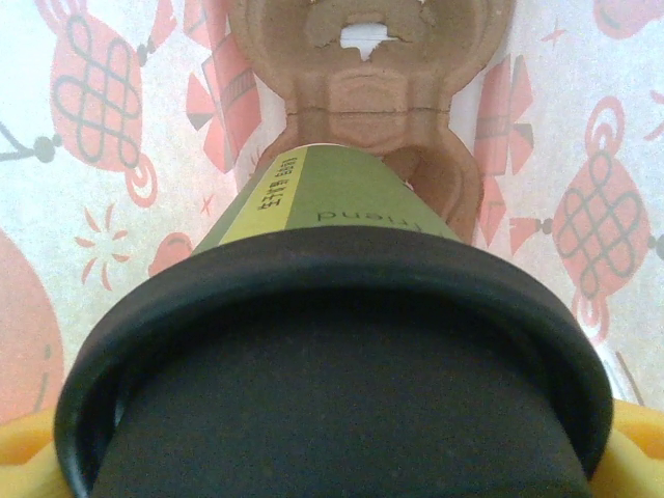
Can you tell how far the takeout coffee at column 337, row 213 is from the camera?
~6.8 cm
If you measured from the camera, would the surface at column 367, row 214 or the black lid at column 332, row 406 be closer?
the black lid at column 332, row 406
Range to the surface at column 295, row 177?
~9.6 cm
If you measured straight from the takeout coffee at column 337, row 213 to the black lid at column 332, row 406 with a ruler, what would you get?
~3.3 cm
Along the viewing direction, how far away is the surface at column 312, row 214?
~6.8 cm
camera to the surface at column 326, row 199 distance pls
~7.5 cm
